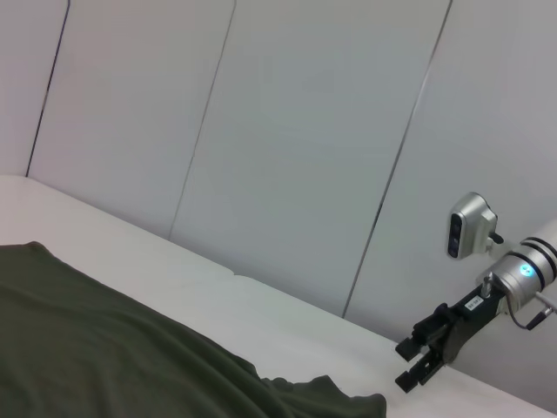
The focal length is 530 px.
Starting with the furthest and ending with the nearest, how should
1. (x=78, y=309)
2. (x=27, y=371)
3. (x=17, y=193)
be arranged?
(x=17, y=193), (x=78, y=309), (x=27, y=371)

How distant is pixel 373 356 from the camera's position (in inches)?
29.65

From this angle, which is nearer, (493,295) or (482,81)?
(493,295)

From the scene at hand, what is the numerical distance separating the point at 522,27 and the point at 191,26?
574 millimetres

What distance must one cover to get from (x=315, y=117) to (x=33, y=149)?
62.4 centimetres

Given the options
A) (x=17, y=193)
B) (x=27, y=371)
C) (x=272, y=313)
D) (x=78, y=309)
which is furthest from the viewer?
(x=17, y=193)

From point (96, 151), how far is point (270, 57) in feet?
1.35

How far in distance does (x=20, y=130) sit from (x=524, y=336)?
1006 mm

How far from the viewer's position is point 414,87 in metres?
0.86

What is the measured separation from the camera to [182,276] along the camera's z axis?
83.5 cm

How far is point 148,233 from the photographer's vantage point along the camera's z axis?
102.6 centimetres

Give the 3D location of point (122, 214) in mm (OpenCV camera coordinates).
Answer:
(-304, 5, 1077)

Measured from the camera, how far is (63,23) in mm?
1099

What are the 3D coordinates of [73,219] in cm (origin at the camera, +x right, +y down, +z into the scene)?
(-35.7, 1.2, 95.9)

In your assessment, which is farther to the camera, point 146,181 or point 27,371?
point 146,181

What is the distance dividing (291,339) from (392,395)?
14.9cm

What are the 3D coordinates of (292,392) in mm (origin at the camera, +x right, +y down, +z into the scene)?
(21, 185, 547)

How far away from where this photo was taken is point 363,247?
89.3 centimetres

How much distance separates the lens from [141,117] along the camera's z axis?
1.06m

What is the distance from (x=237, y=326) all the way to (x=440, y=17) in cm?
57.5

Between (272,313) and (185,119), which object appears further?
(185,119)

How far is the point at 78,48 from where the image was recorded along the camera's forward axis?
1.10 meters

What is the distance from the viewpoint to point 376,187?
34.83 inches
